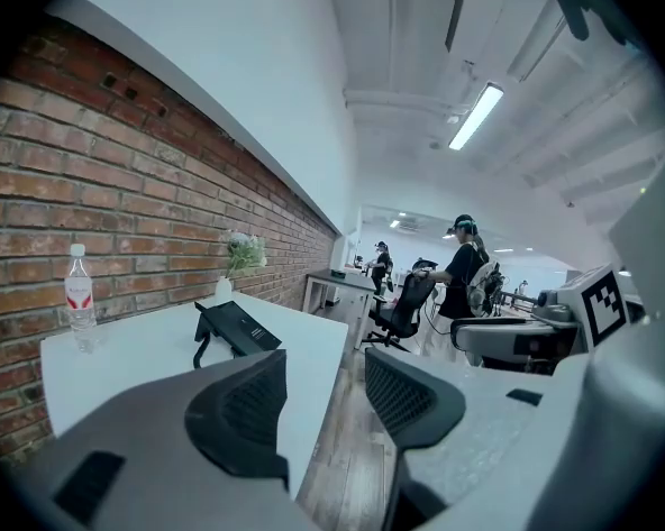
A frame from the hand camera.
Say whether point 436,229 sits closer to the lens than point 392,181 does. no
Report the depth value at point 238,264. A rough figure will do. 0.6 m
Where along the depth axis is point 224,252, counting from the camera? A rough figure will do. 0.7 m
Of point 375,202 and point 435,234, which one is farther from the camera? point 435,234
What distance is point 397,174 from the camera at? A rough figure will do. 2.9 m
